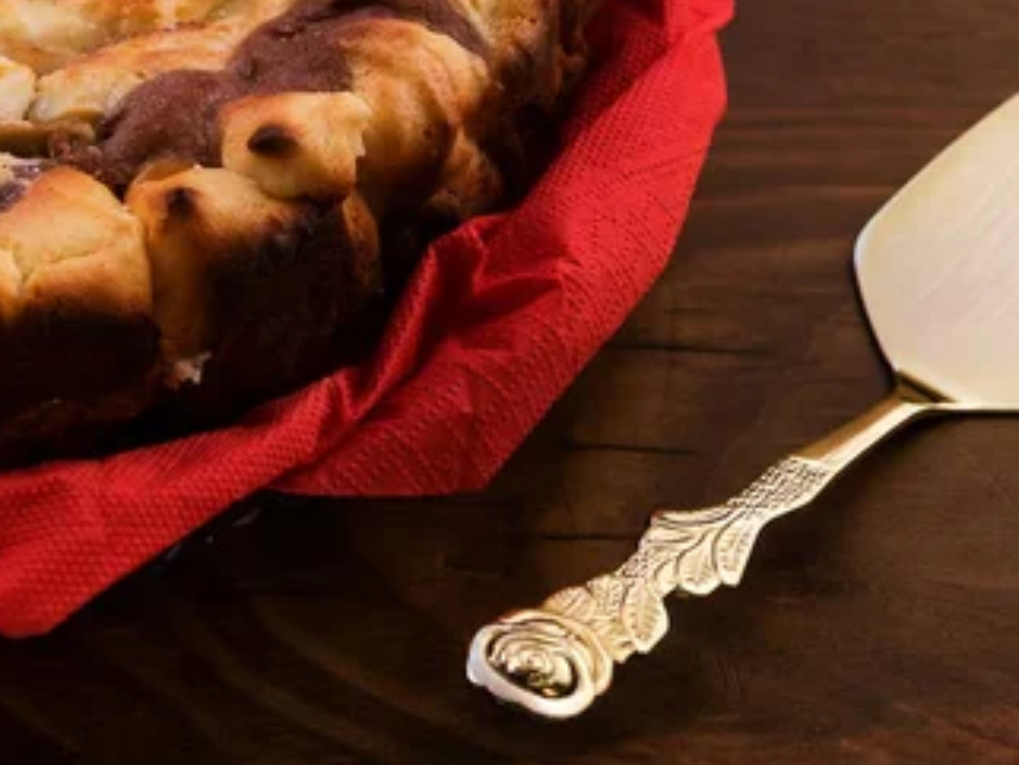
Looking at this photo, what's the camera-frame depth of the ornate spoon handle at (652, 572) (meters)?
0.532

